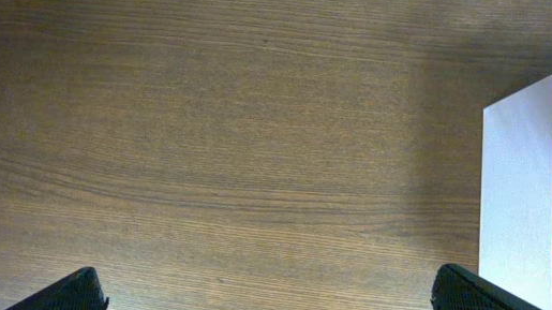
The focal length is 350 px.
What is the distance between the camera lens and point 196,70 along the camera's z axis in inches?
14.40

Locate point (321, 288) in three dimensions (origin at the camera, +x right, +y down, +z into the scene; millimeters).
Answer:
(42, 125, 324)

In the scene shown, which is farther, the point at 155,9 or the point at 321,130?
the point at 155,9

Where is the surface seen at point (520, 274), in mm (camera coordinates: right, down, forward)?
(184, 89, 258)

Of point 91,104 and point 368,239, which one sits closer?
point 368,239

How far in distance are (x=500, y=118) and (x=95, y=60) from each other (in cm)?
40.6

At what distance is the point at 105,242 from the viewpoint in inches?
13.47

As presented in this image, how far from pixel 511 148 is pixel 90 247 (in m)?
0.396

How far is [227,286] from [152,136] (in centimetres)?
16.8

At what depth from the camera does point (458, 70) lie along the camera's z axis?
1.147ft

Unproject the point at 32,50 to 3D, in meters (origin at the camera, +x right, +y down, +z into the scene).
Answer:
(-0.269, -0.115, 0.381)

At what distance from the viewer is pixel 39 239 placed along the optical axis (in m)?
0.347

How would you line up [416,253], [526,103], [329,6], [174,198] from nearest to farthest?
[526,103], [416,253], [174,198], [329,6]

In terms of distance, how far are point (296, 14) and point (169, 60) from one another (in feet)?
0.467

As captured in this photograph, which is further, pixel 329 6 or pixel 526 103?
pixel 329 6

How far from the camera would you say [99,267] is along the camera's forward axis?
1.111 ft

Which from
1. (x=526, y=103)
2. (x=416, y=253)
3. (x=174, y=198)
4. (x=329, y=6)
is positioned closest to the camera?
(x=526, y=103)

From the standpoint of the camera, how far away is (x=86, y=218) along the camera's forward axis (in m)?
0.347

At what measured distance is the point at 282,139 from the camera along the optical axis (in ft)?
1.143

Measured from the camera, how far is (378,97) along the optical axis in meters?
0.350

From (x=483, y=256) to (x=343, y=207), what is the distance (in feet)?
0.433

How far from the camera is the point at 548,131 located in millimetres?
247

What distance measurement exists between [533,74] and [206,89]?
0.327 metres
